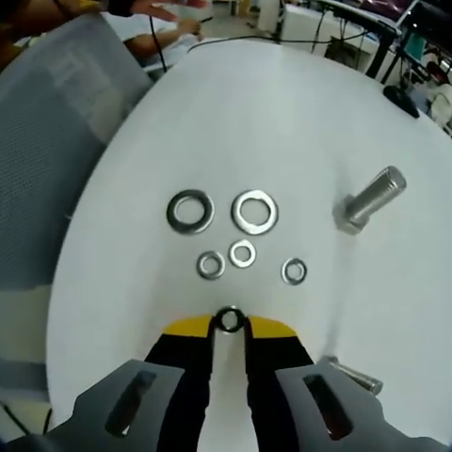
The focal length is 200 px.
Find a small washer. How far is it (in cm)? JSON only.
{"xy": [244, 244], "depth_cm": 13.8}
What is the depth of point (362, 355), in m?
0.11
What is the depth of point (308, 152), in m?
0.17
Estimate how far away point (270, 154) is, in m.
0.17
